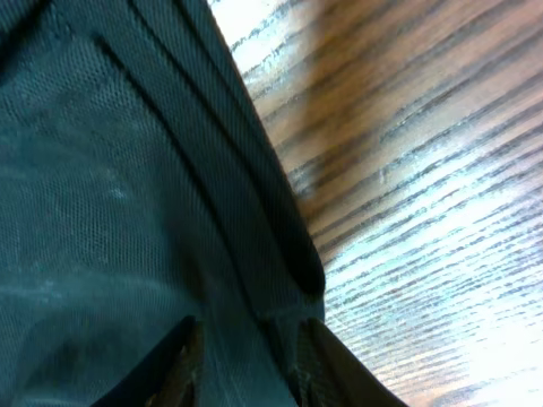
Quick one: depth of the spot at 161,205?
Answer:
I'd say 9.2 centimeters.
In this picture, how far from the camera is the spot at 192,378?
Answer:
Estimated at 8.3 centimeters.
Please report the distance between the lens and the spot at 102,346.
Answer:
12.2 centimeters or so.
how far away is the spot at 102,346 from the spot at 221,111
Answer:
Roughly 9.4 centimeters in a straight line.
